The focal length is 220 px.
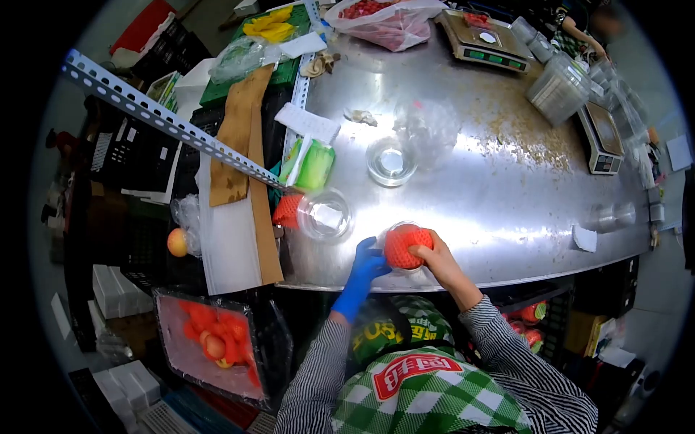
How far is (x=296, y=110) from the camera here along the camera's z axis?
0.541 meters

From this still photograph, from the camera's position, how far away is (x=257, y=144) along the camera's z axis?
484 millimetres

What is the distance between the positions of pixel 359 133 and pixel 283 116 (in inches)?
8.48

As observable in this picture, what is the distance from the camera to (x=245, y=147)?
0.475m

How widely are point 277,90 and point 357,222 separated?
1.492 ft

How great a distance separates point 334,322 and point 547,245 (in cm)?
66.1

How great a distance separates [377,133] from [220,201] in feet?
1.504

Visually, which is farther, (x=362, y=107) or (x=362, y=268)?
(x=362, y=107)

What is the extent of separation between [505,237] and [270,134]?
0.708 metres

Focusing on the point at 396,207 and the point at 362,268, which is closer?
the point at 362,268

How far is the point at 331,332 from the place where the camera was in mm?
351

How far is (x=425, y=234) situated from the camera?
0.398 meters

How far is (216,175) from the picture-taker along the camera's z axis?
0.485m

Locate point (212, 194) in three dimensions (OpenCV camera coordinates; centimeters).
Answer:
(-39.6, -6.6, 48.3)

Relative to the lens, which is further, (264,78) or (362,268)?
(264,78)

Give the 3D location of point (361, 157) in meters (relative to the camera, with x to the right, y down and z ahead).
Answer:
(-0.004, -0.165, 0.572)

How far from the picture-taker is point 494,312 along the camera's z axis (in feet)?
1.071

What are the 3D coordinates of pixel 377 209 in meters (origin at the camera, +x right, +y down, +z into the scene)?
(0.037, -0.025, 0.554)

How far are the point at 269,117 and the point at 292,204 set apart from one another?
26.4 centimetres

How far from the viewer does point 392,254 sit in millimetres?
394

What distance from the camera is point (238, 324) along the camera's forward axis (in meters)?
0.592
